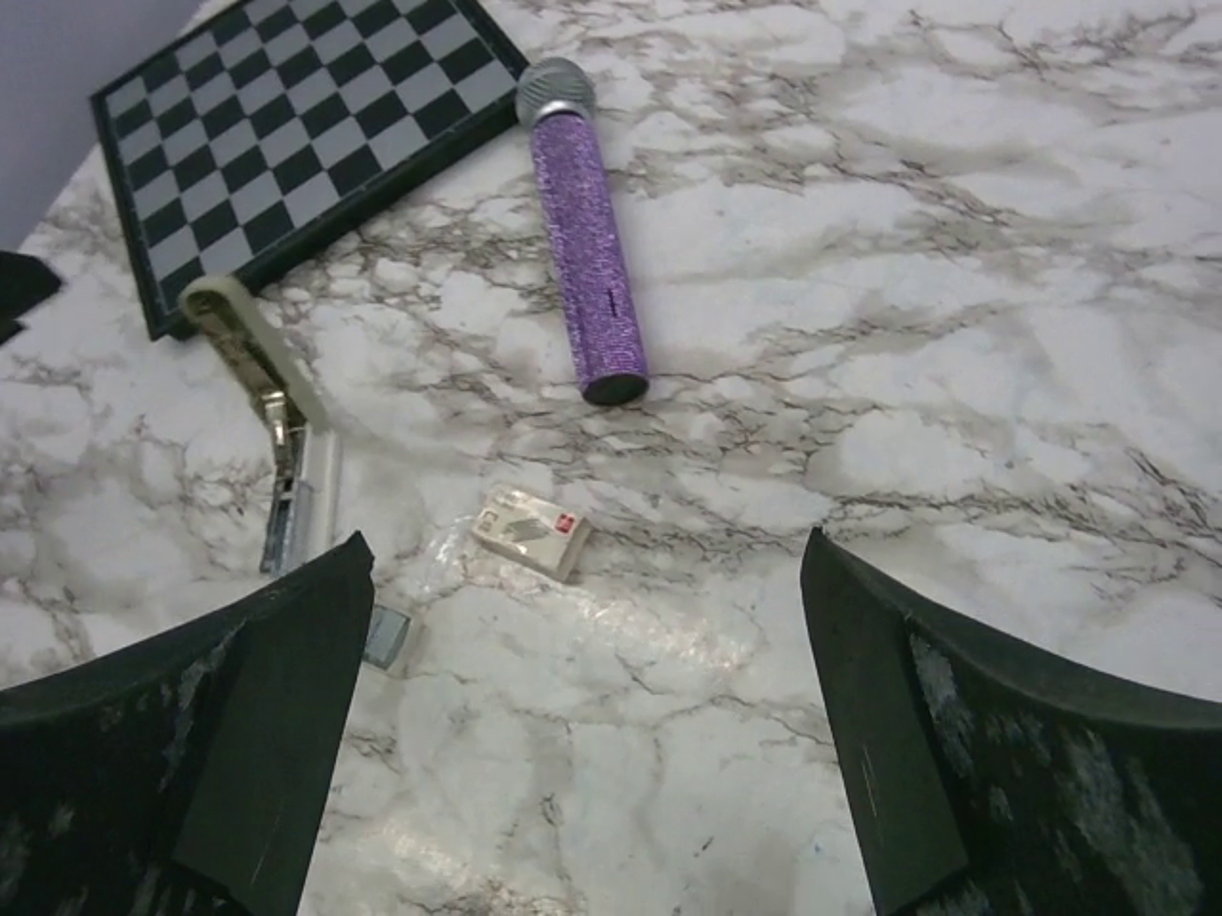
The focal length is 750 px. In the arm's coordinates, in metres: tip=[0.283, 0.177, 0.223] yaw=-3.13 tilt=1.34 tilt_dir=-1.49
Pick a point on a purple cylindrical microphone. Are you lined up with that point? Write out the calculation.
Purple cylindrical microphone: at (554, 86)
Spot straight below the gripper: (730, 709)
Gap right in the picture ~ -0.070 m
Gap up in the picture ~ 0.357 m
Picture right, in the arm's axes = (cos(yaw), sin(yaw)) = (cos(-3.13), sin(-3.13)) = (-1.000, -0.012)
Picture up, in the arm's axes = (-sin(yaw), cos(yaw)) = (0.012, -1.000)
Move = gap right * picture right + gap up * picture up = -0.070 * (-1.000, -0.012) + 0.357 * (0.012, -1.000) = (0.074, -0.356) m
Target = tip + move = (0.283, 0.177) + (0.074, -0.356) = (0.357, -0.179) m
Length of the move = sqrt(0.074**2 + (-0.356)**2) = 0.364 m
Lined up (within 0.02 m)? 0.364 >= 0.02, so no
